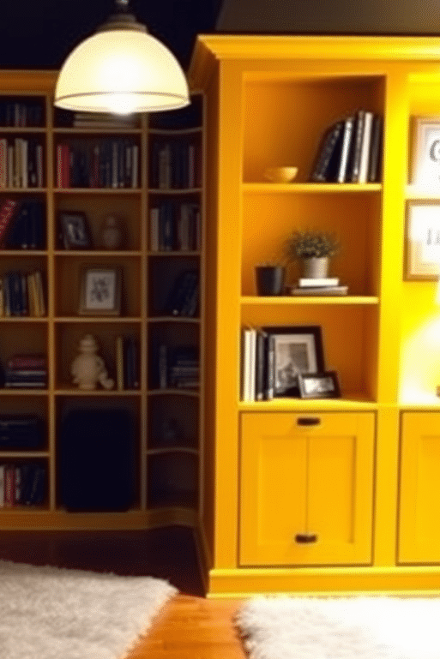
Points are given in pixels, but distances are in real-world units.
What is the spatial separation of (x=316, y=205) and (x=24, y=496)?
6.78ft

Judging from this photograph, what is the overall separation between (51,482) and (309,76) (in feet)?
7.64

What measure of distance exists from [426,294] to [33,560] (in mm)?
2093

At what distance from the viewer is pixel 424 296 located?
426cm

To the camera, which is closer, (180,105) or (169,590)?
(180,105)

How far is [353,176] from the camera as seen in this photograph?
3.96 metres

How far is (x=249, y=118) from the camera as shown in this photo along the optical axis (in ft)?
13.9

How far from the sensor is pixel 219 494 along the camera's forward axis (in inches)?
153

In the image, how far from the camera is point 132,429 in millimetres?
4906

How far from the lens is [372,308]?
13.5ft

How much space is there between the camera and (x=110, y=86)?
110 inches

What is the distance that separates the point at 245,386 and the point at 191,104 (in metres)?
1.75

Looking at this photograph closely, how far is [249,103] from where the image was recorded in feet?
13.9

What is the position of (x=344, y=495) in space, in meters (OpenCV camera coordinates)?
(0.50, 0.67, 3.94)

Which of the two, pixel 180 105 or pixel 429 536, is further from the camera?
pixel 429 536

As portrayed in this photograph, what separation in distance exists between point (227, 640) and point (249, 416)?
0.90m

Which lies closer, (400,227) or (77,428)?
(400,227)

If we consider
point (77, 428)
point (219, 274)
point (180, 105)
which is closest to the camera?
point (180, 105)

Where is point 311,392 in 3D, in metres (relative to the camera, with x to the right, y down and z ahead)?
(0.38, 0.26, 4.03)

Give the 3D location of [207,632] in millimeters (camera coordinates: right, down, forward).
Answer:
(-43, 1103, 3493)

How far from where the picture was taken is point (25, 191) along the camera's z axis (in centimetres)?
479

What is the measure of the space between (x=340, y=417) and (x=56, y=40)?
231 cm

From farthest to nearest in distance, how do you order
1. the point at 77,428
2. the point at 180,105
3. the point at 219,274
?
1. the point at 77,428
2. the point at 219,274
3. the point at 180,105
